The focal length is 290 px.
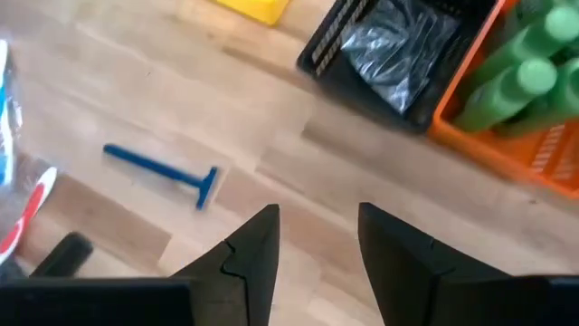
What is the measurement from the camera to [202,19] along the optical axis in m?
0.302

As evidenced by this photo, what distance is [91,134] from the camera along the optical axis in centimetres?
29.1

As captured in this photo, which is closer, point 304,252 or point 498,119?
point 498,119

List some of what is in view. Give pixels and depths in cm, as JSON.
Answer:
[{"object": "lone blue razor", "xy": [163, 172], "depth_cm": 27.1}, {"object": "black bin", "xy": [389, 45], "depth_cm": 26.1}]

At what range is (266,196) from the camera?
0.270 m

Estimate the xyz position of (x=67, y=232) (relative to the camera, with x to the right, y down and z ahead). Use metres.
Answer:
(-0.218, 0.066, 0.277)

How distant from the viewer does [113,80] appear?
29.8cm

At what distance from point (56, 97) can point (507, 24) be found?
0.424m

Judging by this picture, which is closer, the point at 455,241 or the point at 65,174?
the point at 455,241

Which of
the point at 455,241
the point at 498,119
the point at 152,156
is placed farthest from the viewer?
the point at 152,156

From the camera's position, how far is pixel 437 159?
0.868 feet

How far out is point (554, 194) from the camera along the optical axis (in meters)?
0.254

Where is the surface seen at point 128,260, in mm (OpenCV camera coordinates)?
(-154, 90, 269)

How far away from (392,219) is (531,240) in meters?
0.243

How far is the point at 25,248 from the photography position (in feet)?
0.909

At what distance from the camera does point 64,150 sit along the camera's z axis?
0.952 feet

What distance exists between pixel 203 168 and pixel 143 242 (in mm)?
87

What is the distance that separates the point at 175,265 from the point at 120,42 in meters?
0.236
